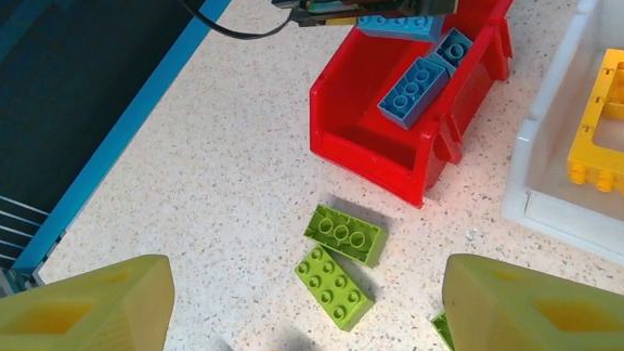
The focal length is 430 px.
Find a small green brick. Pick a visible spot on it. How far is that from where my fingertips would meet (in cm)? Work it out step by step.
Where the fingertips would meet: pixel (306, 275), depth ≈ 9.3 cm
Small green brick: pixel (334, 289), depth ≈ 33.7 cm
Ahead = object depth - fingertip depth = 33.7 - 9.3 = 24.4 cm
Right of the fingertips ≈ 2.5 cm
Down from the fingertips ≈ 10.2 cm
Total distance = sqrt(ahead^2 + right^2 + down^2) = sqrt(24.4^2 + 2.5^2 + 10.2^2) = 26.6 cm
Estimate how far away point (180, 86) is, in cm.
60.7
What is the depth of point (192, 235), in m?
0.458
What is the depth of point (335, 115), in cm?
39.8
